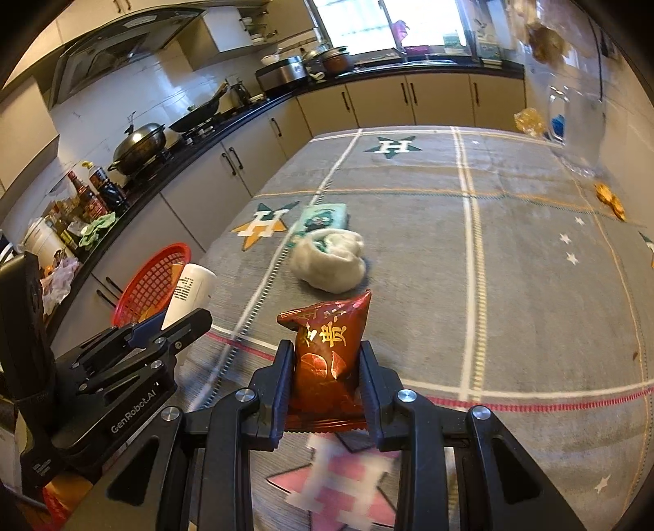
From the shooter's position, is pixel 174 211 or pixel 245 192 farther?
pixel 245 192

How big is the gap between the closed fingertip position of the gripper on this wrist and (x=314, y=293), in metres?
0.110

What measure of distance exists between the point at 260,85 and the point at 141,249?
138.9cm

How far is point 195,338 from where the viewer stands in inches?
6.23

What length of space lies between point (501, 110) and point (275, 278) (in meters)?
1.533

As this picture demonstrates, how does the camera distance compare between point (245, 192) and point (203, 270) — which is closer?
point (203, 270)

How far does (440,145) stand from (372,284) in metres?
0.328

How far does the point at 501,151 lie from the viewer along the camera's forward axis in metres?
0.305

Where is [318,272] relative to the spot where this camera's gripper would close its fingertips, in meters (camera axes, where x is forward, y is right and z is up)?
(0.075, -0.004, 0.044)

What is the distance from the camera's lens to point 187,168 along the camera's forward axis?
0.837m

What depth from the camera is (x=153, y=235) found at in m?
0.761

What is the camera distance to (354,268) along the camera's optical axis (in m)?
0.208

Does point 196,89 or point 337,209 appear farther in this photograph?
point 196,89

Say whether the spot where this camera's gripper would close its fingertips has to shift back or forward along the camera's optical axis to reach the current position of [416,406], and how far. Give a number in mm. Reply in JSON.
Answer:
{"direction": "back", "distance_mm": 59}

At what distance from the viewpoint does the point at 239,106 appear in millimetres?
1436

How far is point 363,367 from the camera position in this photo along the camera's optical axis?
9.8cm

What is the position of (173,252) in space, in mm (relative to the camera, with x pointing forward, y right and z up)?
(410, -280, 56)

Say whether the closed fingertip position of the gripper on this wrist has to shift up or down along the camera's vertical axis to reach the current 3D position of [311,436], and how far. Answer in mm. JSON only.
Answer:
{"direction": "down", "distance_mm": 73}

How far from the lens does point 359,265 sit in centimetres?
21.2

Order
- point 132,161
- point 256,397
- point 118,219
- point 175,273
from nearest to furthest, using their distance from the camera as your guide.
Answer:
1. point 256,397
2. point 175,273
3. point 118,219
4. point 132,161

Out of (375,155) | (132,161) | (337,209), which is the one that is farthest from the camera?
(132,161)

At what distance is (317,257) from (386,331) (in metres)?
0.080

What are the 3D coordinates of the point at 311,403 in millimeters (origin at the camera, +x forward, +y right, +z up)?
(101, -5, -54)

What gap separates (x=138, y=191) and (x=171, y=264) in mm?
662

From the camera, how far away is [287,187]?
1.305 feet

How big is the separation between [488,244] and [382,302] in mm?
126

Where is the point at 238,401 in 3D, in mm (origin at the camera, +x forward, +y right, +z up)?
(73, -28, -40)
